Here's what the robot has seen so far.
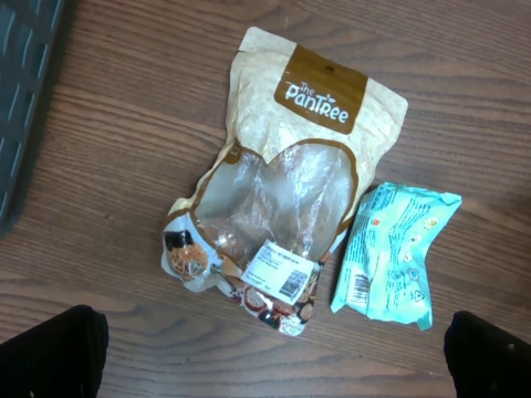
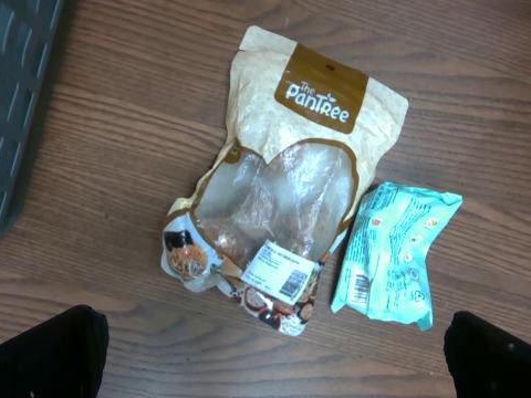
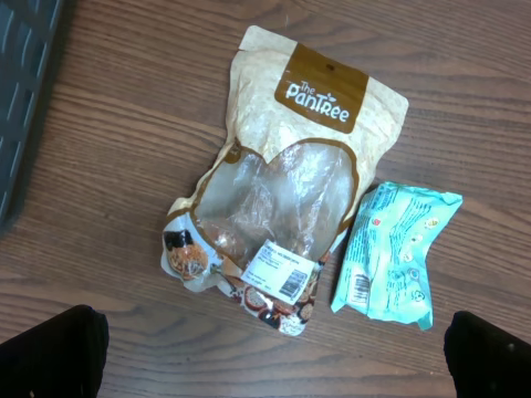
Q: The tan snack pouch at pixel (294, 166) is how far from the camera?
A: Roughly 27.8cm.
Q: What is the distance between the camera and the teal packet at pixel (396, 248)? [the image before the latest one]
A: Roughly 28.8cm.
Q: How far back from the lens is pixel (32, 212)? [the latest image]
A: 29.9cm or so.
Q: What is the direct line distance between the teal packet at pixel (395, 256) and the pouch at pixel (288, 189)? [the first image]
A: Just about 10.3cm.
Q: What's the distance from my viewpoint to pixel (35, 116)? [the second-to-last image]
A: Maybe 26.9cm.
